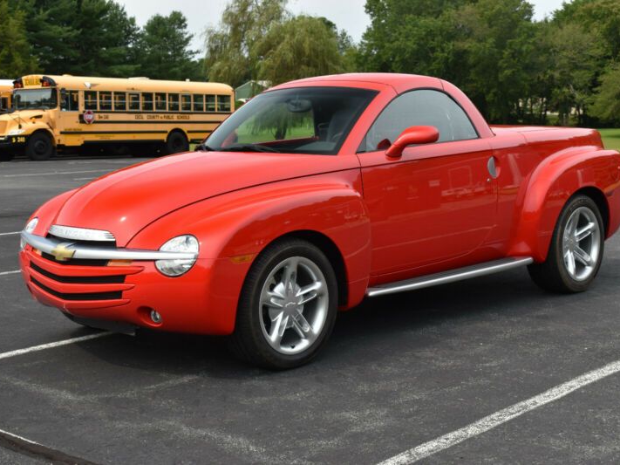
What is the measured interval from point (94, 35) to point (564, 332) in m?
68.3

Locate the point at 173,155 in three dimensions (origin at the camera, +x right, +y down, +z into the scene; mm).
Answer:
(-932, -522, 6395)

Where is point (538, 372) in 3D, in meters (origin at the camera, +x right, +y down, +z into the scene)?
(1.26, 0.77, 5.16)

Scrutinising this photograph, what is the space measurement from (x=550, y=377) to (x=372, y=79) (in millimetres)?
2388

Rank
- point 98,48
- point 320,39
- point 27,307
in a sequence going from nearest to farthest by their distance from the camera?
point 27,307, point 320,39, point 98,48

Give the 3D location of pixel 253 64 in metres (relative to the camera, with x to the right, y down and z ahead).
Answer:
(-3.27, -9.73, 54.23)

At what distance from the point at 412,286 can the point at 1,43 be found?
2068 inches

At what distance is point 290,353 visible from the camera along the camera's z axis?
5236mm

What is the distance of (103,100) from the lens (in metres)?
32.2

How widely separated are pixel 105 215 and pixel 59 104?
27174mm

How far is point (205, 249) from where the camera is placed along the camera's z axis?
4867mm

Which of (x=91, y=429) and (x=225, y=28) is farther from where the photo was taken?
(x=225, y=28)

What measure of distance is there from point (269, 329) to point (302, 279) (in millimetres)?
351

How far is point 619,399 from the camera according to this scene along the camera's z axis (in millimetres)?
4649

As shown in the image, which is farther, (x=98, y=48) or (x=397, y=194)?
(x=98, y=48)

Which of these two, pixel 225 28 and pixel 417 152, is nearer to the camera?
pixel 417 152

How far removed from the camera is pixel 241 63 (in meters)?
54.6

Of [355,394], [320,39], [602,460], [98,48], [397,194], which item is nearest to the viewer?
[602,460]

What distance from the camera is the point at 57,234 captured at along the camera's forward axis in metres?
5.30

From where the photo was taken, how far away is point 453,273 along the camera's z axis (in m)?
6.32

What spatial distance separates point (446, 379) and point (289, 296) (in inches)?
38.7

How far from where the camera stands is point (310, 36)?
52567 millimetres

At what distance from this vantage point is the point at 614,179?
762 cm
